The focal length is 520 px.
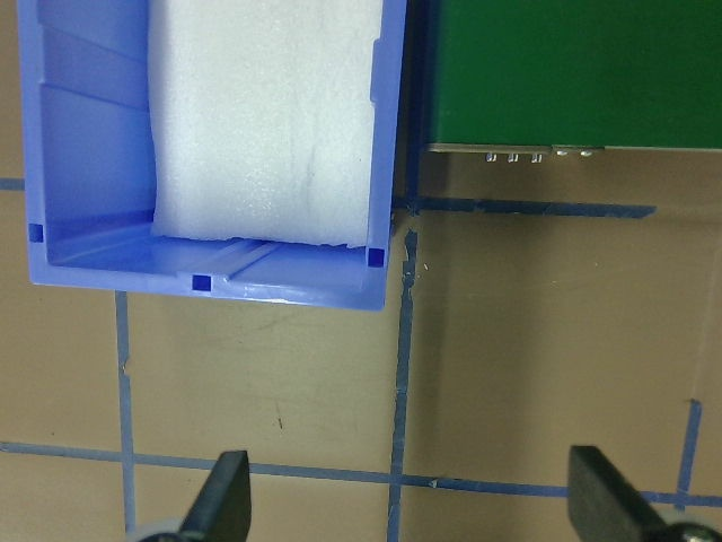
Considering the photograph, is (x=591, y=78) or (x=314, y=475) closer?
(x=591, y=78)

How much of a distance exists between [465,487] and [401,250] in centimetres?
21.2

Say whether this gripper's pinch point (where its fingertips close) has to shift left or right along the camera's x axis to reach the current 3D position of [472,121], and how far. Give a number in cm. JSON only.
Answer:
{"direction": "right", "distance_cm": 5.6}

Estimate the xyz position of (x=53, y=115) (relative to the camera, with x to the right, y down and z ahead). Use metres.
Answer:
(-0.184, -0.091, 0.306)

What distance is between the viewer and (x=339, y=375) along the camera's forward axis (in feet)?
1.42

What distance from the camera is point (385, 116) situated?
28.6cm

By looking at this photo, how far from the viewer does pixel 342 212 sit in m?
0.39

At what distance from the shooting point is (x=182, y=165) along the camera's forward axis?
395 millimetres

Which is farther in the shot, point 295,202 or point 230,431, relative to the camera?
point 230,431

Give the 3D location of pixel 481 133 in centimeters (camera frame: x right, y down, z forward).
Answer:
(7.4, -8.7, 33.4)

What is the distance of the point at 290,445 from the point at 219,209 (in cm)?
20.8

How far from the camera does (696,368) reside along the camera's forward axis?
1.349 ft

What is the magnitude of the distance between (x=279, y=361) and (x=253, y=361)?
0.072ft

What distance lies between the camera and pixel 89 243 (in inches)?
13.33

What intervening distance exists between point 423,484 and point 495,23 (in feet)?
1.18

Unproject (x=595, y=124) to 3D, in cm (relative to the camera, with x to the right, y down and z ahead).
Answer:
(14.4, -9.1, 32.7)

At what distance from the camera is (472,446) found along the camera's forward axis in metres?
0.44

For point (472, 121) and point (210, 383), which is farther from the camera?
point (210, 383)

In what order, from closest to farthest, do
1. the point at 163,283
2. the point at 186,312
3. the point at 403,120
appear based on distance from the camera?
the point at 163,283, the point at 403,120, the point at 186,312

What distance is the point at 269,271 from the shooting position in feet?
1.07

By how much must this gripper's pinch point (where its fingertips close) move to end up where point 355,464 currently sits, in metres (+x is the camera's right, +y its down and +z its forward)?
(-0.020, 0.108, 0.286)

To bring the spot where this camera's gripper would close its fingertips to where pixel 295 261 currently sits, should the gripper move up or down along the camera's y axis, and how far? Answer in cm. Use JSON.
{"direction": "up", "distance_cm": 6.4}

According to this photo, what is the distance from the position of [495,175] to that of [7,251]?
39.9 cm

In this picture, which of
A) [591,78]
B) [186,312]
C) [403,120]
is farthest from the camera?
[186,312]

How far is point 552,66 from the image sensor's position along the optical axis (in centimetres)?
32.4

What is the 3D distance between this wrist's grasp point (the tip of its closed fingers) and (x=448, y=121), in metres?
0.24

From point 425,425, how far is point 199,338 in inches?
7.95
